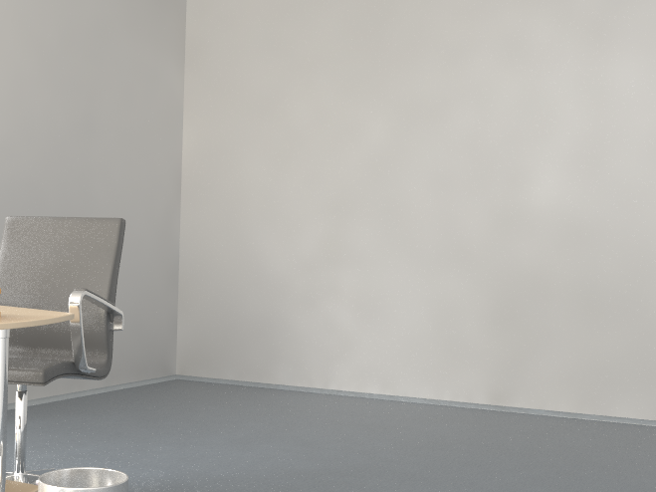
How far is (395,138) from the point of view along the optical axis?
614 centimetres

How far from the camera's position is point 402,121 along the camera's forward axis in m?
6.13

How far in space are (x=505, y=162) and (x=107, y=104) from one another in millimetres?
2660

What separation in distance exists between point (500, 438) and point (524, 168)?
1870 mm

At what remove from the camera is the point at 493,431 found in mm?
4982

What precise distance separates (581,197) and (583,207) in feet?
0.21

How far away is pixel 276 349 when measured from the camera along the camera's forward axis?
6425 millimetres

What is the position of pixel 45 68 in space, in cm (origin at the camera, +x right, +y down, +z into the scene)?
(-172, -108, 532)

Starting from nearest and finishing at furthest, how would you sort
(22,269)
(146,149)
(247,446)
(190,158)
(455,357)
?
(22,269), (247,446), (455,357), (146,149), (190,158)

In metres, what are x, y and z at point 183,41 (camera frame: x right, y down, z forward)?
(-1.11, -1.57, 6.79)

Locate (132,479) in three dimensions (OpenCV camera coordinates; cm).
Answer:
(-79, 95, 349)

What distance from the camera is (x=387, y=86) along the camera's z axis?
243 inches

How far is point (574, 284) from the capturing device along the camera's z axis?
5660 mm

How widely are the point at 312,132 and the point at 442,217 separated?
114 cm

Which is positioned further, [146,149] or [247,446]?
[146,149]

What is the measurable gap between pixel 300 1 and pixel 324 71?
1.81ft

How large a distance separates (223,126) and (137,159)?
758 millimetres

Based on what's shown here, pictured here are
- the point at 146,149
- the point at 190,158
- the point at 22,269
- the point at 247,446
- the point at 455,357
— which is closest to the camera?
the point at 22,269

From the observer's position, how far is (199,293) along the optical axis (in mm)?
6689

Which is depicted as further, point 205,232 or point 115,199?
point 205,232

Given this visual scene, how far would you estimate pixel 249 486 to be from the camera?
11.4ft

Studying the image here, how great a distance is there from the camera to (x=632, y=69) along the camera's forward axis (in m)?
5.59

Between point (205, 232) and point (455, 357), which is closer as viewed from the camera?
point (455, 357)
